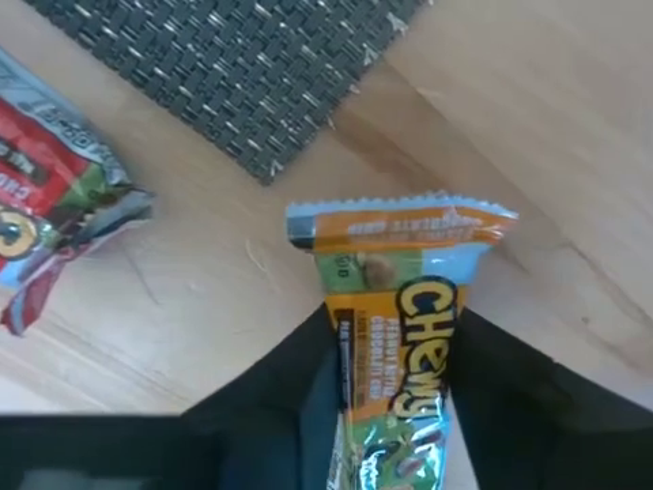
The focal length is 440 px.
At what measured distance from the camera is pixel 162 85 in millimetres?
80

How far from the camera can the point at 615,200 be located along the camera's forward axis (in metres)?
0.089

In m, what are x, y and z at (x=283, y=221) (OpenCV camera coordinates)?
(-0.009, -0.005, 0.092)

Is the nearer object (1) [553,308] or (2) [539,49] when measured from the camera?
(2) [539,49]

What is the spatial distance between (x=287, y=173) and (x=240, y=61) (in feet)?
0.070

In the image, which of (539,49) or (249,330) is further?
(249,330)

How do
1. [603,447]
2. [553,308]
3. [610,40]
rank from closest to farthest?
[603,447], [610,40], [553,308]

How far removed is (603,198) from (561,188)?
0.39 inches

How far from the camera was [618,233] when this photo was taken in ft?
0.301

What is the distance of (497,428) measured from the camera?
0.069m

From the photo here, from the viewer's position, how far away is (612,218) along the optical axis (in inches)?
3.55

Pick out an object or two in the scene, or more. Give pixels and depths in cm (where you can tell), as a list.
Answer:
- orange-and-green granola bar [393, 313]: 8.5 cm
- red-and-silver bar [19, 192]

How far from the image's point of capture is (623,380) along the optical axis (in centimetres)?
11.0

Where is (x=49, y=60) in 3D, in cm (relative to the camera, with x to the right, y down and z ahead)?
(-4.7, -3.1, 7.8)

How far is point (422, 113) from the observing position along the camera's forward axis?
0.267 feet

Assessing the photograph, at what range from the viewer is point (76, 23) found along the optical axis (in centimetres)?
7.6

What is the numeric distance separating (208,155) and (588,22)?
0.073 metres
